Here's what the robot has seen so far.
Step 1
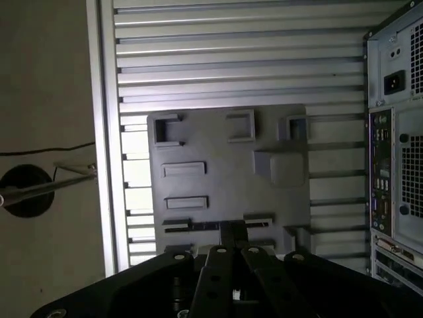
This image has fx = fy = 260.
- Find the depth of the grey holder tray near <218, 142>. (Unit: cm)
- Around 35.5 cm.
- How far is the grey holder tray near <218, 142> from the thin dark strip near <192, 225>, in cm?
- Around 11.8 cm.
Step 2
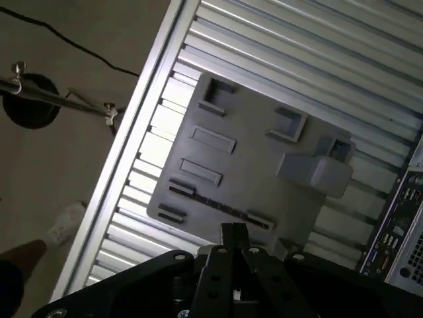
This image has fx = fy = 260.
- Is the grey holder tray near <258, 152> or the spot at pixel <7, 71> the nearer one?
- The grey holder tray near <258, 152>.
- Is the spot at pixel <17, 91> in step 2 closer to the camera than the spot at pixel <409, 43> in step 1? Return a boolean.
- False
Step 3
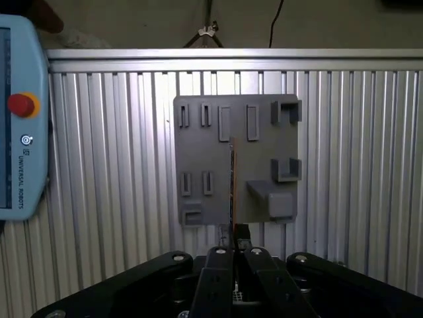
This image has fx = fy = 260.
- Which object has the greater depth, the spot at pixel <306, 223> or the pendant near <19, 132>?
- The spot at pixel <306, 223>.
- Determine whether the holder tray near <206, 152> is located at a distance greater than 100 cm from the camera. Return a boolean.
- False
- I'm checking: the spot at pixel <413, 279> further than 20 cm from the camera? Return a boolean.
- True
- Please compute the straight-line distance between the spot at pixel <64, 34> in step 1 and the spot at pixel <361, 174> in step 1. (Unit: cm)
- Around 125.2 cm.
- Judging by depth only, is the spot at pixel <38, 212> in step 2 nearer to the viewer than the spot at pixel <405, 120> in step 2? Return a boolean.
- False
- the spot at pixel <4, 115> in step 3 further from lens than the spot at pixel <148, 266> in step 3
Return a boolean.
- True
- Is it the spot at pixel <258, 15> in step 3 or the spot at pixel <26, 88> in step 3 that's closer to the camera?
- The spot at pixel <26, 88> in step 3.
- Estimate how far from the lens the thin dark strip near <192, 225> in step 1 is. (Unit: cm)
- Around 35.7 cm.
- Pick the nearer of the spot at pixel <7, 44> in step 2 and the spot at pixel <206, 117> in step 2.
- The spot at pixel <206, 117> in step 2.
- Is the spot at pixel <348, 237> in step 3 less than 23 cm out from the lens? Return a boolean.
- False
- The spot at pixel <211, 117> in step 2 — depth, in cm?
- Around 34.2 cm.
